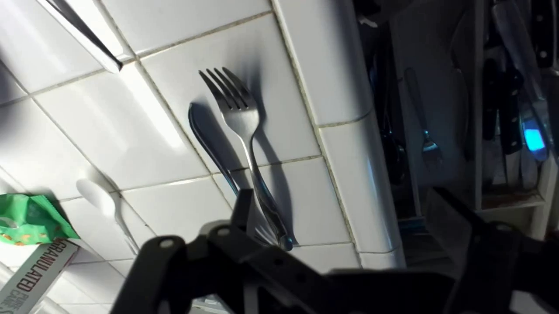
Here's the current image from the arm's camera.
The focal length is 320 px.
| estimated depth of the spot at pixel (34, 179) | 0.33 m |
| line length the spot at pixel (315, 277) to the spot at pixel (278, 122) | 0.16 m |
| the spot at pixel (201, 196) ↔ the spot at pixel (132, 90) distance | 0.12 m |
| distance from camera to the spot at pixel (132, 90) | 0.24 m |
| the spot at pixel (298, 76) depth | 0.21 m |
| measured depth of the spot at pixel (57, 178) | 0.32 m |
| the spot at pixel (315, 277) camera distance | 0.08 m |
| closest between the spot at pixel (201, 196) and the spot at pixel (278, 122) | The spot at pixel (278, 122) |
